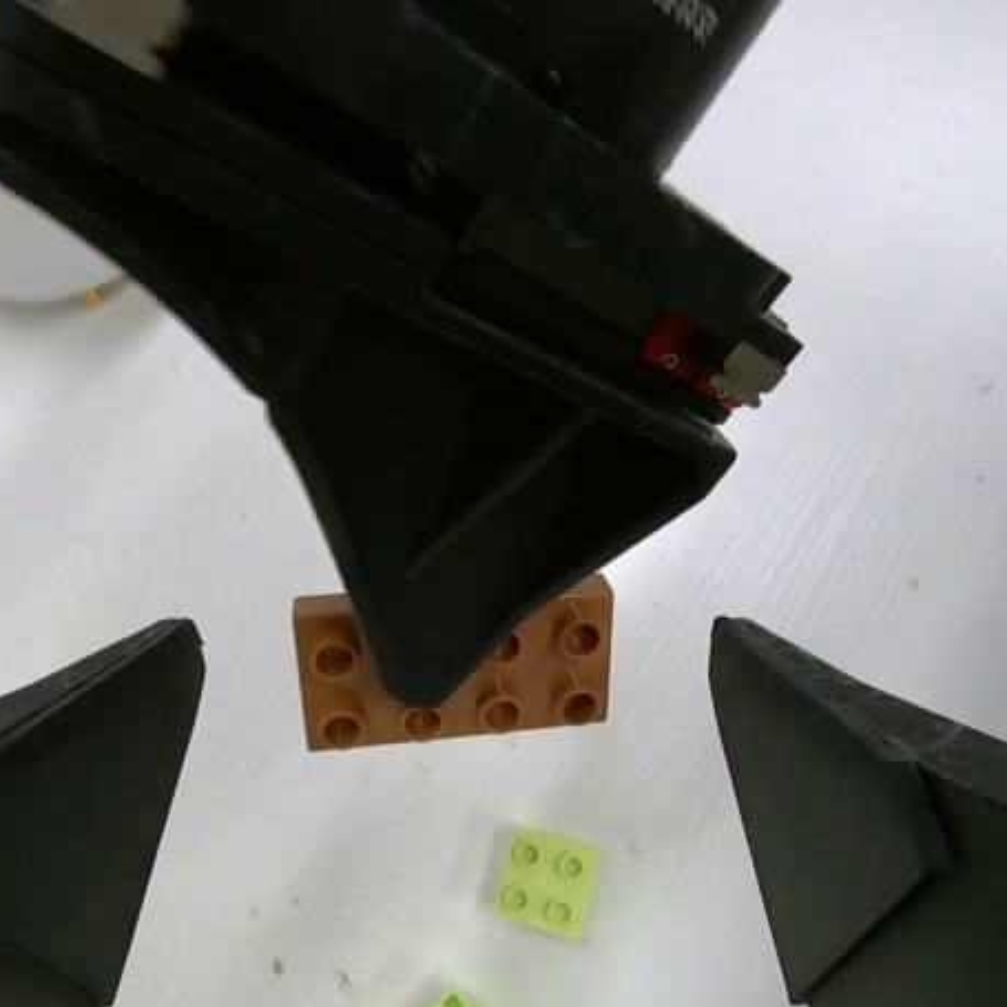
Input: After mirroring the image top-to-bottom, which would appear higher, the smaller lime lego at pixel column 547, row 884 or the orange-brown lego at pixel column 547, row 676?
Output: the smaller lime lego
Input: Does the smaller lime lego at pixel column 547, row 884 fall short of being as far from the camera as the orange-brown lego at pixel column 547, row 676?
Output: no
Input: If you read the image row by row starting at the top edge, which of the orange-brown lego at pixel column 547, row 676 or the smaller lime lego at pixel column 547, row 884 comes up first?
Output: the orange-brown lego
